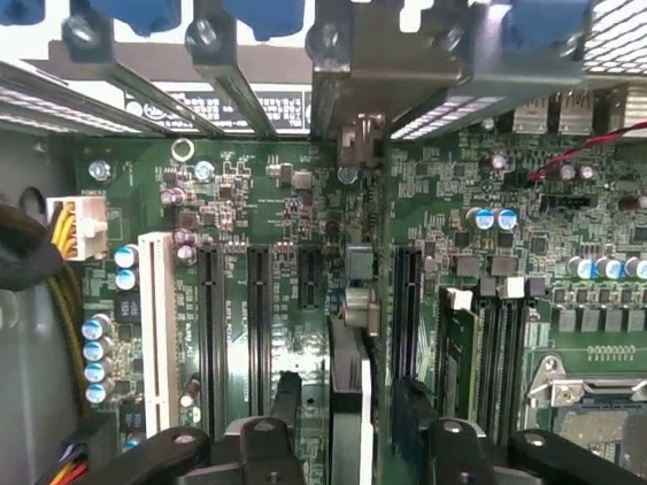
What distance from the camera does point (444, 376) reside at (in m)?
0.194

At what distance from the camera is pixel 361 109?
0.116 metres

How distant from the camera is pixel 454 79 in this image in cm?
8.2

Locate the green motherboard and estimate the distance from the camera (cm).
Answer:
(284, 199), 18.7 cm

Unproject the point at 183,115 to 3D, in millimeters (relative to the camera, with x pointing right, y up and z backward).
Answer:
(-42, 38, -137)

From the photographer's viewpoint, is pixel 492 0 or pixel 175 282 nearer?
pixel 492 0

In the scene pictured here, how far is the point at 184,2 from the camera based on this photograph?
0.231ft

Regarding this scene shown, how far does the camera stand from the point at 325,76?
85mm

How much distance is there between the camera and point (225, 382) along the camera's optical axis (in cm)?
19.4

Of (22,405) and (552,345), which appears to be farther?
(552,345)

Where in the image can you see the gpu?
[348, 369]

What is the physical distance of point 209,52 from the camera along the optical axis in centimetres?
7.6

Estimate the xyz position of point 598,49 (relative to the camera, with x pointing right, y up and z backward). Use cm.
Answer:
(7.7, 5.4, -12.5)

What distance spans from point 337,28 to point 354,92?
0.066 ft

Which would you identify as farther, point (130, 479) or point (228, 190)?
point (228, 190)

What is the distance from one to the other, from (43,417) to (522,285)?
192mm

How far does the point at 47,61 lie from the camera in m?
0.081

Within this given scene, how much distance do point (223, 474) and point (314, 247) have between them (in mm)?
108

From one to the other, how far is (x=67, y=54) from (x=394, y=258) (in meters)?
0.140
